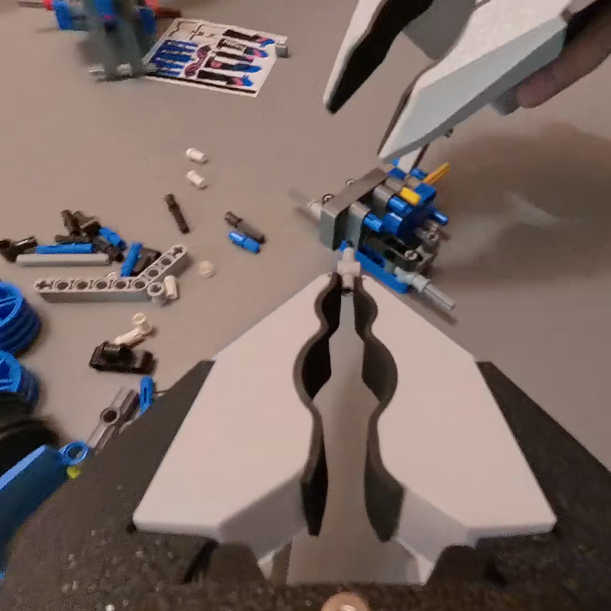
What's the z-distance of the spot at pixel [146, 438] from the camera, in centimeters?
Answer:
8
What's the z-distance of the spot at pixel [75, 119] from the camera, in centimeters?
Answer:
28
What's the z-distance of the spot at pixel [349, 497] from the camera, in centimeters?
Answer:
15
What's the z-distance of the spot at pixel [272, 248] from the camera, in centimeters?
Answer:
22
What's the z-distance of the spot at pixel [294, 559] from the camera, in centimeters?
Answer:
14
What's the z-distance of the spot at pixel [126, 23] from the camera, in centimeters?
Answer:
28
